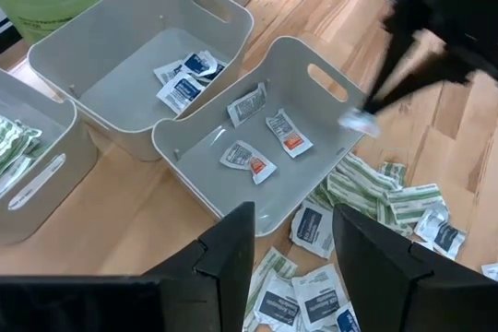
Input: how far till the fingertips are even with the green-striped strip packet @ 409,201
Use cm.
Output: ~22.2 cm
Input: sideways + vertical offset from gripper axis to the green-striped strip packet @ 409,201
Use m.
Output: 0.158 m to the right, 0.102 m down
